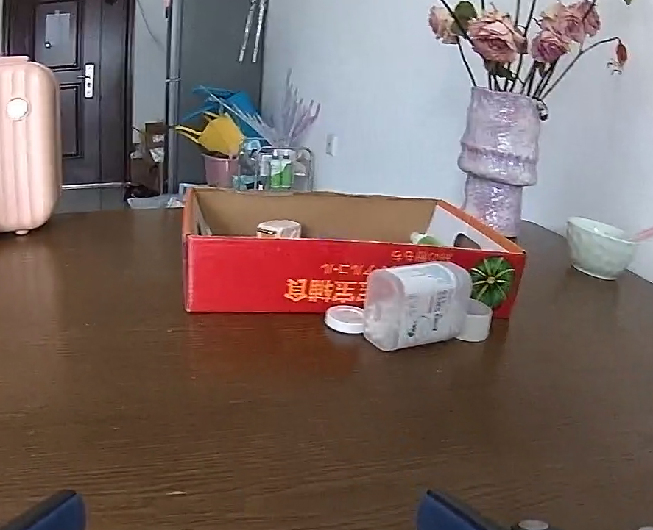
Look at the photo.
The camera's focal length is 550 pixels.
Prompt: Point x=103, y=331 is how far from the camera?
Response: That's 16.6 in.

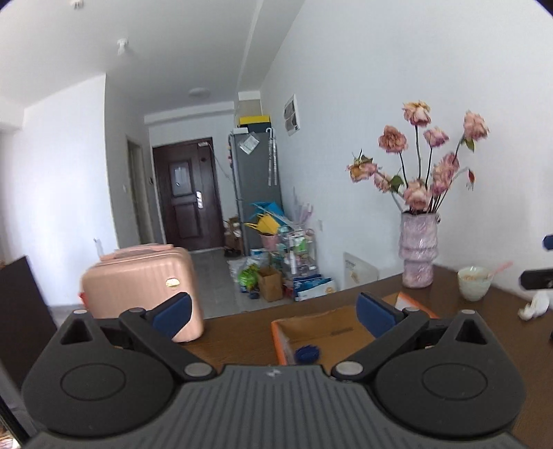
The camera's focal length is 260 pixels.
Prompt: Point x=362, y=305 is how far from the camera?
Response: That's 4.9 in.

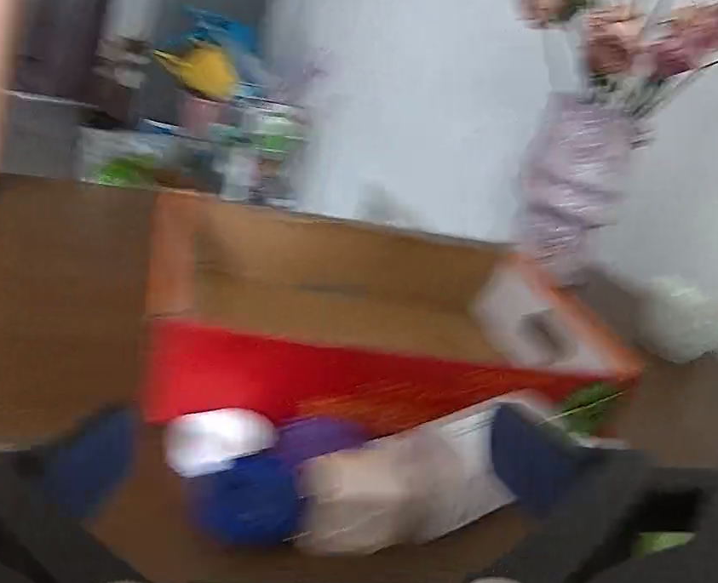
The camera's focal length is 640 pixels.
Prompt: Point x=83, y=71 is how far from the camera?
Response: That's 166.0 in.

